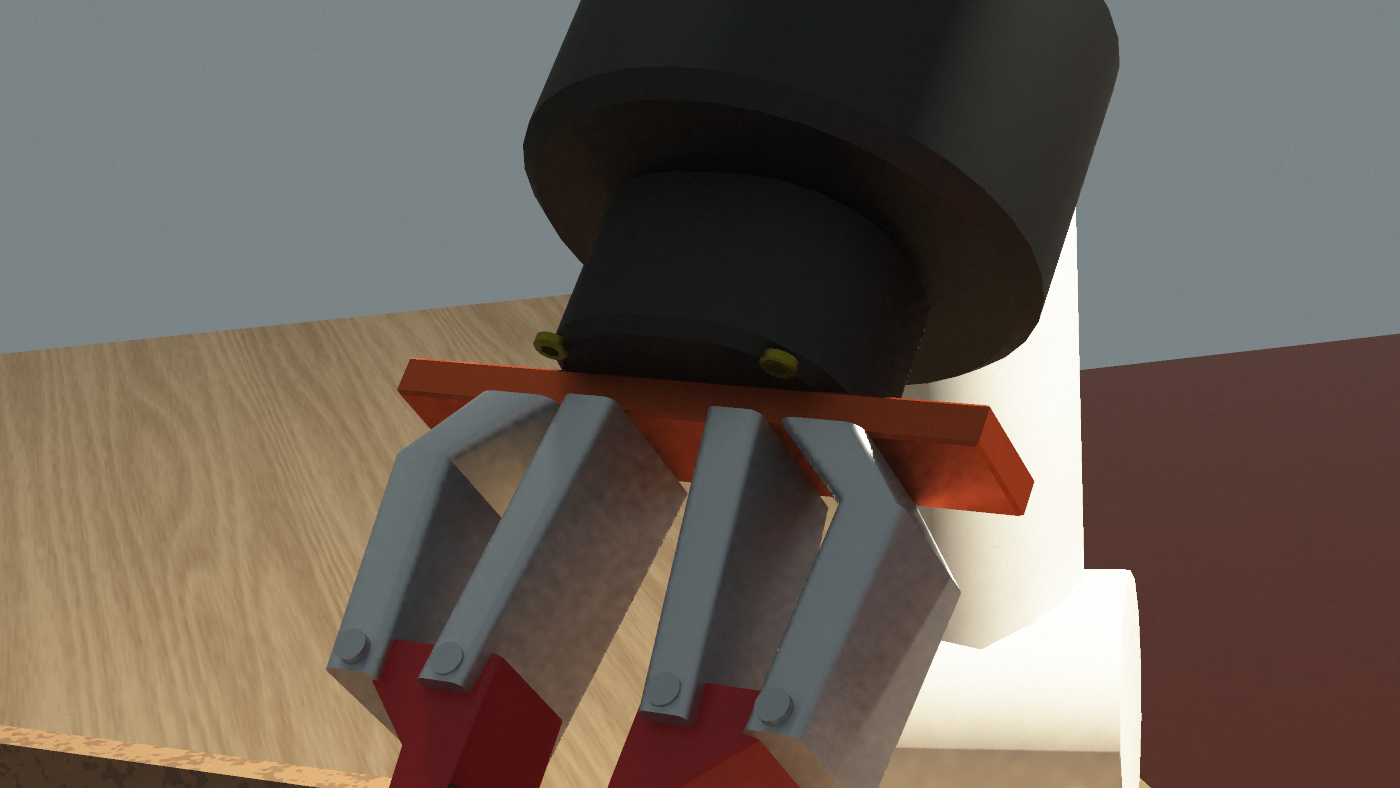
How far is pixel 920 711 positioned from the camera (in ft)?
2.550

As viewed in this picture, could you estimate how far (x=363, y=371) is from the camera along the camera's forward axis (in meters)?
1.884

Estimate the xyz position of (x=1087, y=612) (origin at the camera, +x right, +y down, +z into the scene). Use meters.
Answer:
(0.101, 0.057, 0.779)

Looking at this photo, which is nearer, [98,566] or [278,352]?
[98,566]

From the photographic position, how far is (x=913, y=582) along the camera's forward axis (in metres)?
0.368

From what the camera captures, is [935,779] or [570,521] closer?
[570,521]

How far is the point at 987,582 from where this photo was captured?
0.775 m

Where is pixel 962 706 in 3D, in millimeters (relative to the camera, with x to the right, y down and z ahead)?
(68, 81, 775)

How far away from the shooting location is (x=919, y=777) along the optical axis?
782mm

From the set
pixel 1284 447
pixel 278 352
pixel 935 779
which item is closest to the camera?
pixel 935 779

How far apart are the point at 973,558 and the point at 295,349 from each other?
4.050 feet

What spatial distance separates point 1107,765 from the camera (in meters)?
0.769

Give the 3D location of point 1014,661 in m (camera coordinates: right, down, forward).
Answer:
(0.082, 0.069, 0.775)

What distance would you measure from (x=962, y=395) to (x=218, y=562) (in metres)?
0.783

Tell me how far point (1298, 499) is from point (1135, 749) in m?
3.864

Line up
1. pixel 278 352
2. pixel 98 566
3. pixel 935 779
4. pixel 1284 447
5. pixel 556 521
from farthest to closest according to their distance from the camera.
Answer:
pixel 1284 447, pixel 278 352, pixel 98 566, pixel 935 779, pixel 556 521

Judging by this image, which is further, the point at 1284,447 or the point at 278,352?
the point at 1284,447

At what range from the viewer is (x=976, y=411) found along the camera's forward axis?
369 millimetres

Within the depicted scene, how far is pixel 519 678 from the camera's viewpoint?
381 millimetres

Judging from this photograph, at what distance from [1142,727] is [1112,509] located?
0.971 meters

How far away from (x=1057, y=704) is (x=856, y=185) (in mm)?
404

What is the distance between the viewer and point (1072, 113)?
1.312 feet

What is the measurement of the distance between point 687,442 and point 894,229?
0.039m
